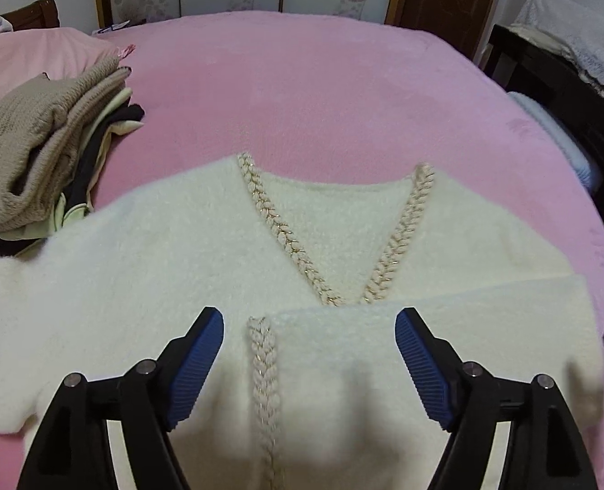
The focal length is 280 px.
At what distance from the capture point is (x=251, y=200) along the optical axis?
0.809 feet

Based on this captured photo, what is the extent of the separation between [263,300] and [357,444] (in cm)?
12.1

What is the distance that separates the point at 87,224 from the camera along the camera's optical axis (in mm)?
214

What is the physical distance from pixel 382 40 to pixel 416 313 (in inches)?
36.69

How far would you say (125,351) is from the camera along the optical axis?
0.520 ft

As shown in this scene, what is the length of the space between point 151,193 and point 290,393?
0.210 meters

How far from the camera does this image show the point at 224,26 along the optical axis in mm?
708

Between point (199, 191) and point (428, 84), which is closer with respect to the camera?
point (199, 191)

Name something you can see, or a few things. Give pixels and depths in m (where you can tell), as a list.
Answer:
- bed (330,83): 0.426 m
- cream fluffy cardigan (135,276): 0.191 m
- pink pillow (27,55)

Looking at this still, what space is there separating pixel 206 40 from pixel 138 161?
1.867 feet

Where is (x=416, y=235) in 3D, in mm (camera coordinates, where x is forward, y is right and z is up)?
(241, 105, 8)

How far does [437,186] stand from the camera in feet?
0.873

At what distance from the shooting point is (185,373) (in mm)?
75

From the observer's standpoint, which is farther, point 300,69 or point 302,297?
point 300,69

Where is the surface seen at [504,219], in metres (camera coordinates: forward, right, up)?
(0.255, 0.230, 0.028)

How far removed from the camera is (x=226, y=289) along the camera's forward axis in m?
0.198

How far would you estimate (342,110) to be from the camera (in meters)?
0.367

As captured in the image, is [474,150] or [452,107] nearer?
[474,150]
